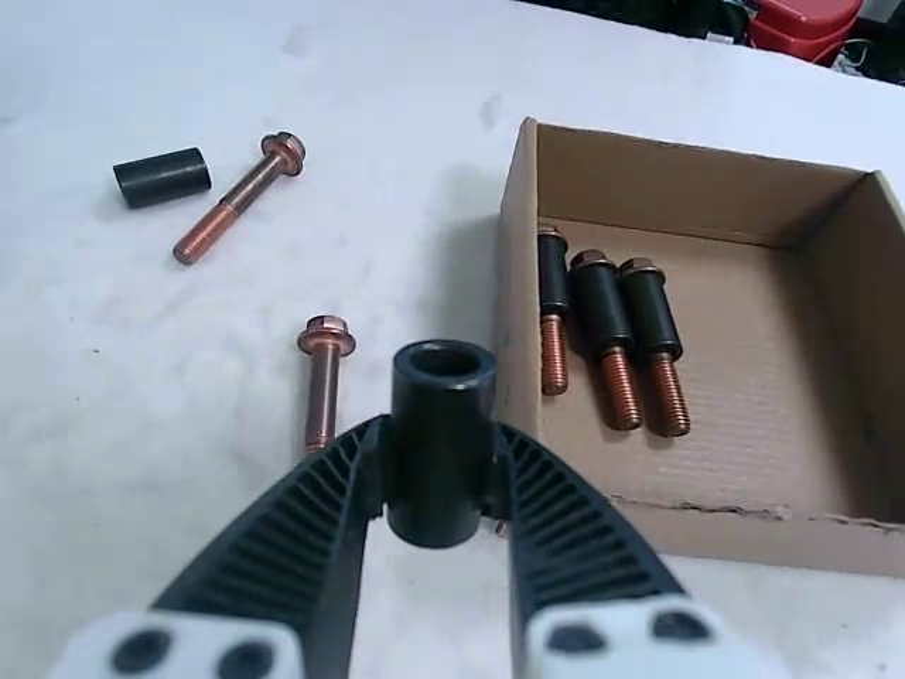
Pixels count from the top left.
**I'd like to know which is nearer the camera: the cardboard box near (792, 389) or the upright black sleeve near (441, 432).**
the upright black sleeve

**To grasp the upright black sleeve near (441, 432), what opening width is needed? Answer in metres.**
0.021 metres

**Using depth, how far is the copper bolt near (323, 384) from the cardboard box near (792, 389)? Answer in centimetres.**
20.6 centimetres

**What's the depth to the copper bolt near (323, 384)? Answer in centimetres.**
24.2 centimetres

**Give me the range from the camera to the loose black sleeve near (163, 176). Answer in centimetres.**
28.5 centimetres

